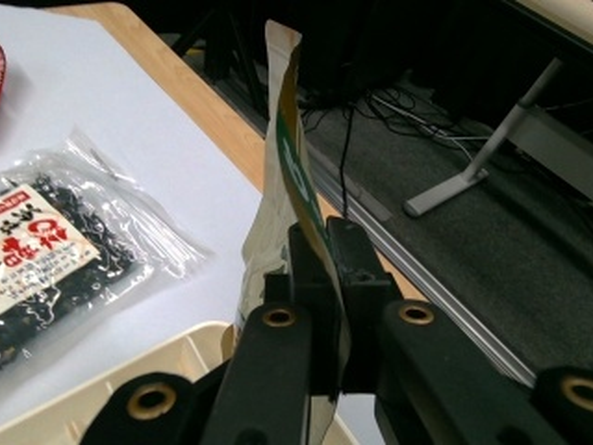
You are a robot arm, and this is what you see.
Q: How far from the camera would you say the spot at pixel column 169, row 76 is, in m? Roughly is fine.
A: 0.54
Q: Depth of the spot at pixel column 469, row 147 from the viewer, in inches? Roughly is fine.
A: 74
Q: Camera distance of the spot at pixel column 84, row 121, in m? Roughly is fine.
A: 0.44
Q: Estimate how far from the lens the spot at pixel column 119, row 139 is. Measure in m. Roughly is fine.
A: 0.43
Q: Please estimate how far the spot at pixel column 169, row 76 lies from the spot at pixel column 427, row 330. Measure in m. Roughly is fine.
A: 0.56
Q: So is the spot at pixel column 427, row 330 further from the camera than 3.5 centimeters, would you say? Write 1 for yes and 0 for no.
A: 1
